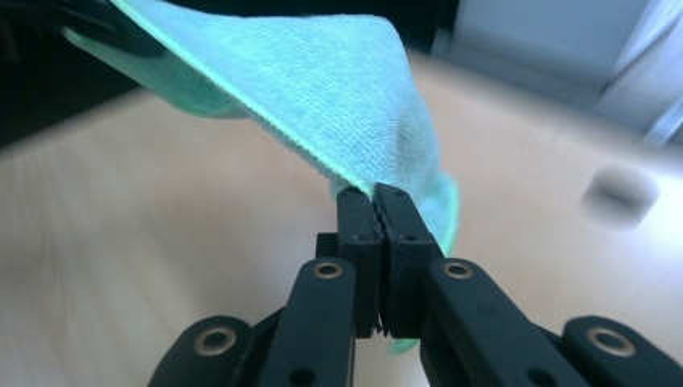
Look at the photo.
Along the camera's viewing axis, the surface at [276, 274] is 29cm out.
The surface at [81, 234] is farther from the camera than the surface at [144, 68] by 16cm.
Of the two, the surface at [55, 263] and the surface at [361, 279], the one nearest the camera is the surface at [361, 279].
